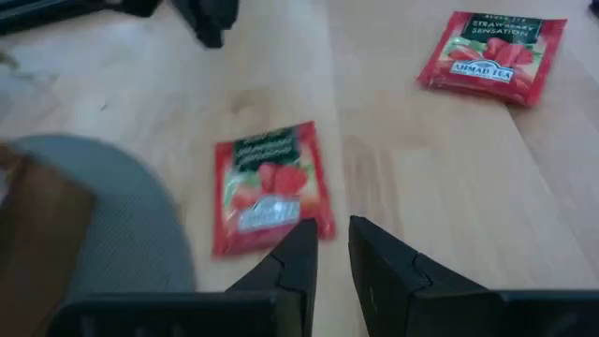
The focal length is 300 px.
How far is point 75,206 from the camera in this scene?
0.598ft

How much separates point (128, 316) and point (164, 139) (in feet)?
0.682

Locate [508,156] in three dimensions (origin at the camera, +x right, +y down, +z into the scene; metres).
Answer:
(0.107, -0.008, 0.155)

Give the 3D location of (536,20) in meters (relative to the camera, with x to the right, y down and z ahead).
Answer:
(0.154, -0.099, 0.196)

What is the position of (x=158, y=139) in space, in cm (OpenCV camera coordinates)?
(-10.7, -2.4, 22.4)

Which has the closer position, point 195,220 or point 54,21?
point 195,220

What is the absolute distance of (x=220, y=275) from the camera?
6.05 inches

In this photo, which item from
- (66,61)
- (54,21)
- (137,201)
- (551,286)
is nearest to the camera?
(551,286)

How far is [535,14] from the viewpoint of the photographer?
209 mm

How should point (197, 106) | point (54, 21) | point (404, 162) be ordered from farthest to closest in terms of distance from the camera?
point (54, 21) > point (197, 106) > point (404, 162)

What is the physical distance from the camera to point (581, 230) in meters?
0.129

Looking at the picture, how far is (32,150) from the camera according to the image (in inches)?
9.73

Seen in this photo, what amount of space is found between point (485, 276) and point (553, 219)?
42 mm

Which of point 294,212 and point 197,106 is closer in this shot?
point 294,212

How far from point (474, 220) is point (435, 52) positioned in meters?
0.118

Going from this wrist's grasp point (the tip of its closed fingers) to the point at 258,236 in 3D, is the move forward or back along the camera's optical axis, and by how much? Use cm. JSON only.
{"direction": "forward", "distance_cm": 4.9}

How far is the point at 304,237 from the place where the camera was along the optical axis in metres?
0.086

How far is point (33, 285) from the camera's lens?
149 mm

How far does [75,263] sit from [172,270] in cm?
6.4

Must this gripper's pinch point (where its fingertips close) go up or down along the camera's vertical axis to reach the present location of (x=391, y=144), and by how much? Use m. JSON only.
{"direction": "up", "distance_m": 0.035}

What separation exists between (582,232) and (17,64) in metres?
0.525

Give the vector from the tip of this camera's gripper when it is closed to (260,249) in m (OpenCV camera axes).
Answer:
(-0.032, 0.021, 0.047)

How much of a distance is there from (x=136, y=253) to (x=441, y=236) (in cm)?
16.2

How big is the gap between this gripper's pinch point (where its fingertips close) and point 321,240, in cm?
4.6

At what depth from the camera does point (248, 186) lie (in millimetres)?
179

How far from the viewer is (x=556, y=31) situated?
0.619 ft

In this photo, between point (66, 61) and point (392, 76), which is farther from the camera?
point (66, 61)
